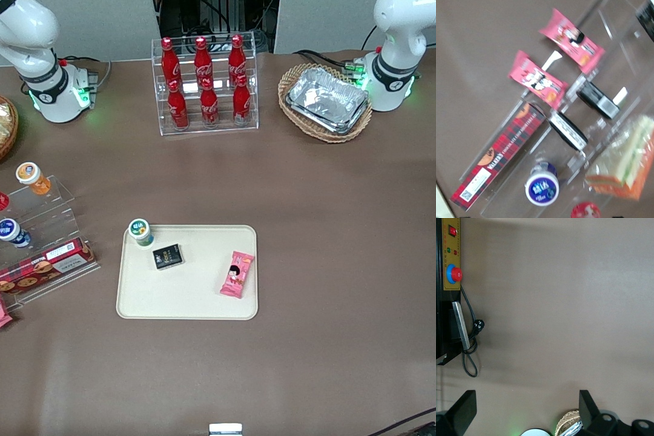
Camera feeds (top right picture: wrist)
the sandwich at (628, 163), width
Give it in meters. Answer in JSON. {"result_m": 0.071}
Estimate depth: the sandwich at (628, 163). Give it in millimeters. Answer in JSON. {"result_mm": 317}
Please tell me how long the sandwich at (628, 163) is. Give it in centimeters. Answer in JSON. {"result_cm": 13.7}
